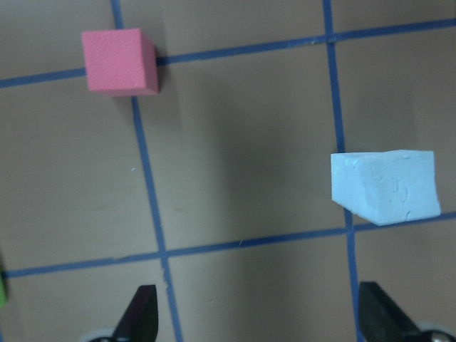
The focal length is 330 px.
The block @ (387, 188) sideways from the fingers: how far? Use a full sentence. The TCP must translate sideways to align with the block @ (387, 188), by 0.130 m to the right.
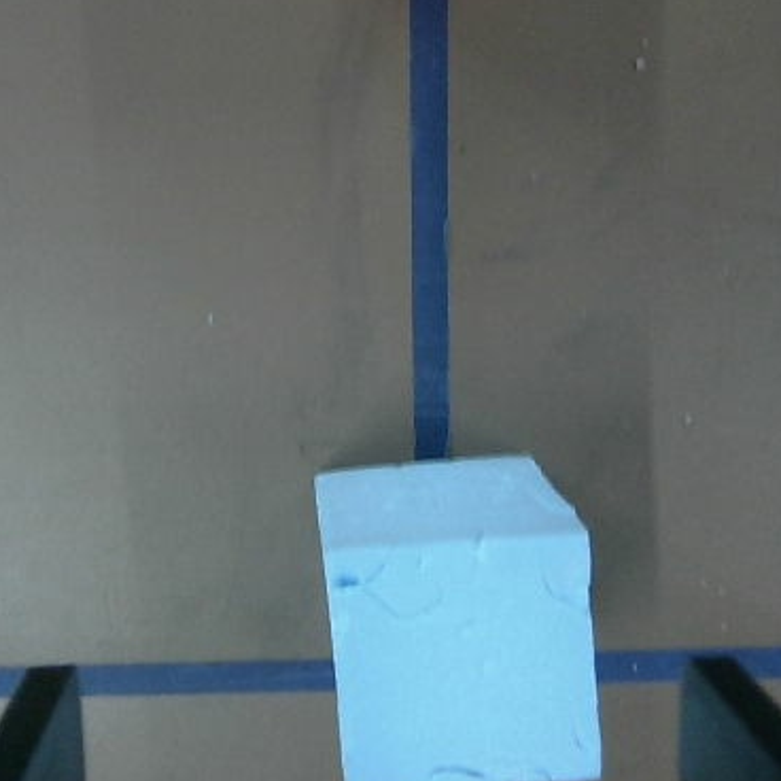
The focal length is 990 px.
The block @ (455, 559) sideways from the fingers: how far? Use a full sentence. The TCP must translate sideways to align with the block @ (455, 559), by 0.022 m to the right.
